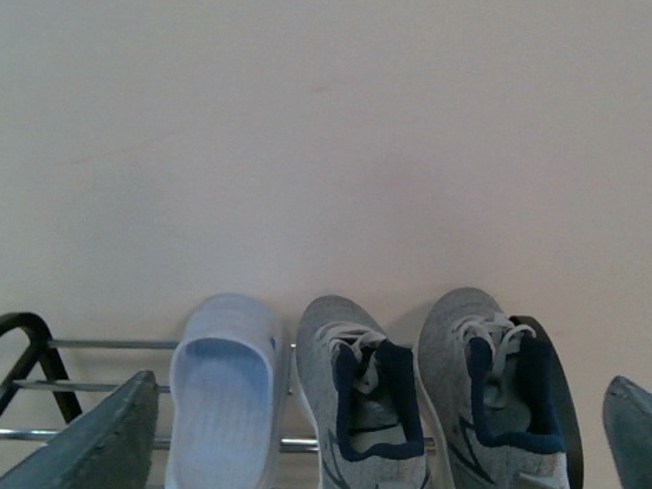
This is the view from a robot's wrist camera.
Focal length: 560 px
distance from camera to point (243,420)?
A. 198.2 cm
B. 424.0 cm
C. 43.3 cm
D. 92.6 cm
C. 43.3 cm
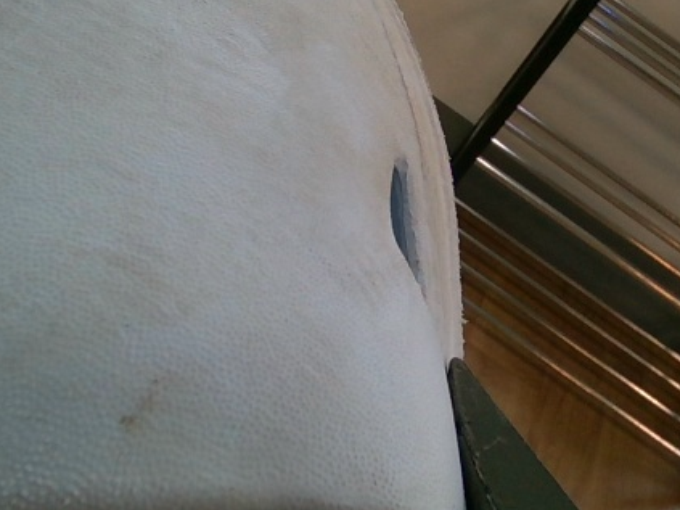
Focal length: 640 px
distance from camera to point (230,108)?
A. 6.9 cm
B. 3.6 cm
A. 6.9 cm
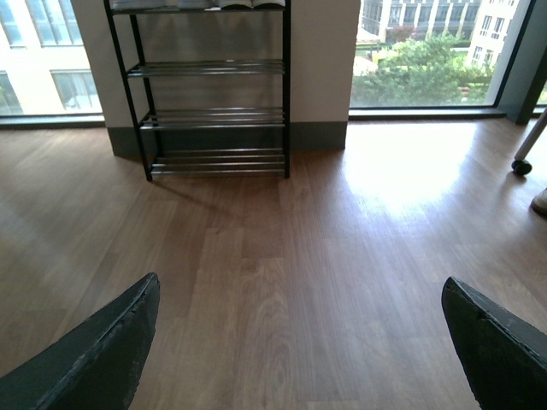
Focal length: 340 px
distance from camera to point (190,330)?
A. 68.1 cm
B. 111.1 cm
A. 68.1 cm
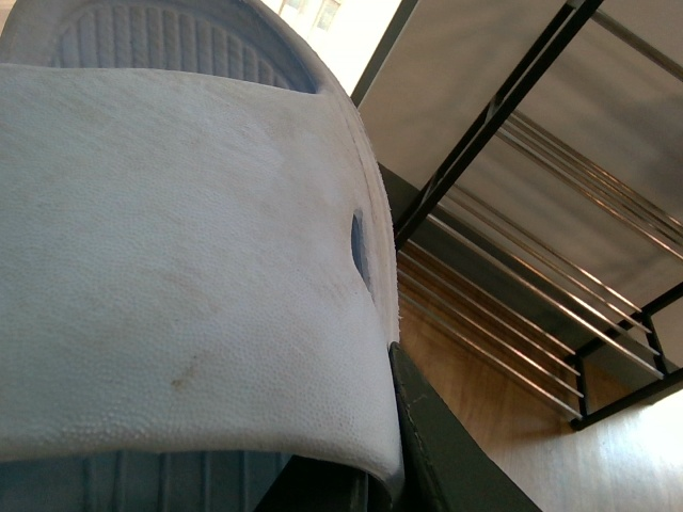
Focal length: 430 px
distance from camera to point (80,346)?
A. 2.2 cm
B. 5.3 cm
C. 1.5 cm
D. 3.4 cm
B. 5.3 cm
